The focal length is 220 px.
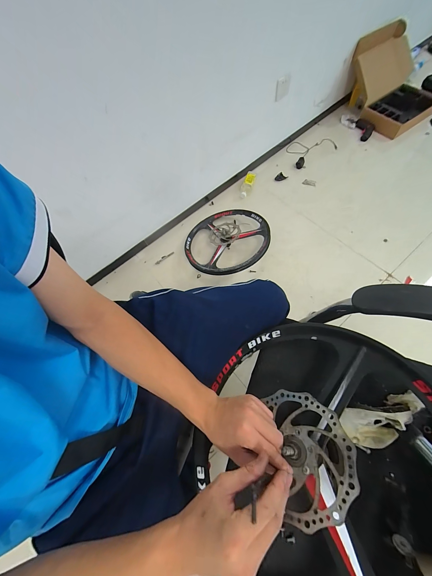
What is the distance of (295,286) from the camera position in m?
1.012

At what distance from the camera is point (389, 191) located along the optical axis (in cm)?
116.5

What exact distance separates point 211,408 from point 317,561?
29.4 cm

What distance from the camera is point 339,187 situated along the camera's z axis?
4.021 ft

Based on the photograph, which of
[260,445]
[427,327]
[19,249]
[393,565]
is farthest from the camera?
[427,327]

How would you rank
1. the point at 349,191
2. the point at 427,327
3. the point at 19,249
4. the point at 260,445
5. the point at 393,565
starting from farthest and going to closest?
the point at 349,191 → the point at 427,327 → the point at 393,565 → the point at 260,445 → the point at 19,249

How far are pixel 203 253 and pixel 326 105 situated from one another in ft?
4.194

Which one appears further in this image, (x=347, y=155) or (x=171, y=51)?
(x=347, y=155)

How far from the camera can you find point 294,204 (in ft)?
4.097

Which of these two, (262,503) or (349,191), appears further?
(349,191)

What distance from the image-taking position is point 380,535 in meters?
0.333

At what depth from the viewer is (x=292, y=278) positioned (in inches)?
40.39

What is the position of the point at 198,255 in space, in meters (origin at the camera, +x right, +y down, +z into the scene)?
(-0.094, -0.178, 1.195)

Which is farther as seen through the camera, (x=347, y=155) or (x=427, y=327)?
(x=347, y=155)

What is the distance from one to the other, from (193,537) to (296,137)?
1.811 meters

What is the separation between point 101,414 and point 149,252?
913 millimetres

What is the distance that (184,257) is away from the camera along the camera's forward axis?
3.660 feet

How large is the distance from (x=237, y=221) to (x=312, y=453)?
1.055 m

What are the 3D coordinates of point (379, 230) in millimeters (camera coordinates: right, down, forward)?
(810, -284, 1084)

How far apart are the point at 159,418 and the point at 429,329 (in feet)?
3.453

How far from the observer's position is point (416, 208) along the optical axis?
111.2 cm

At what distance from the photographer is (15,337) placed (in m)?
0.214

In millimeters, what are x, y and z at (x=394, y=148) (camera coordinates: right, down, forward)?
(1074, -838, 1316)
